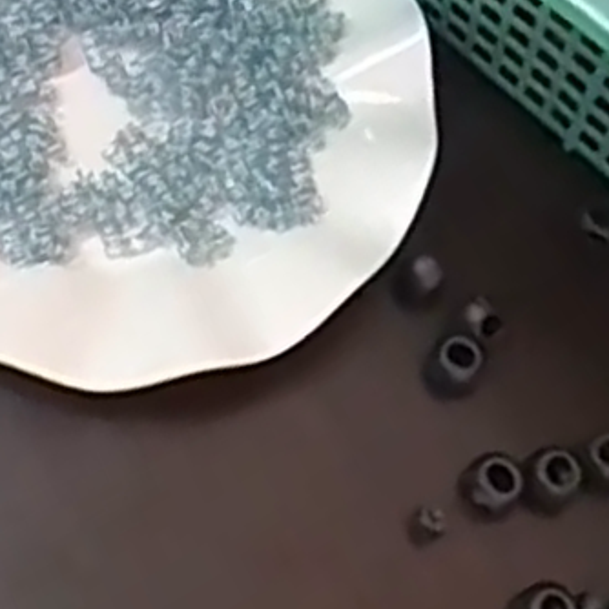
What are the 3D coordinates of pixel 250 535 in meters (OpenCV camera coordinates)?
(-0.015, 0.063, 0.339)

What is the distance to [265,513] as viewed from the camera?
342mm

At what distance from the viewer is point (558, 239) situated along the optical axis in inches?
14.75

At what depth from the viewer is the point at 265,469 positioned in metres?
0.346

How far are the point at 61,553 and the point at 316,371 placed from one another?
8.8 centimetres

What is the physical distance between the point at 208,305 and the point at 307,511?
64mm

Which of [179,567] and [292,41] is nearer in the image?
[179,567]

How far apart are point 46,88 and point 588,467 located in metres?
0.196

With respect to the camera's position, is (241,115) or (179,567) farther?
(241,115)

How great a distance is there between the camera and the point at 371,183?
35.6cm

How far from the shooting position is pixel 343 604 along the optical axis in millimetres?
337

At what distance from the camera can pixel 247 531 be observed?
1.114 feet

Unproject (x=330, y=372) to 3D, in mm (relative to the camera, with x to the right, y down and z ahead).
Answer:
(8, 20, 358)

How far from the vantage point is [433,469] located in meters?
0.352

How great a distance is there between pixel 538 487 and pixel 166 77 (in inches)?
6.48

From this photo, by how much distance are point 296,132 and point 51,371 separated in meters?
0.108

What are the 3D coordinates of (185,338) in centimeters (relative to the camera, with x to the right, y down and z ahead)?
(-3.3, 0.9, 33.5)

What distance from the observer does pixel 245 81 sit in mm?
370

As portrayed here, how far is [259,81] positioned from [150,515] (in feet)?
0.441

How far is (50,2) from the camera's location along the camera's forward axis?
0.371 meters
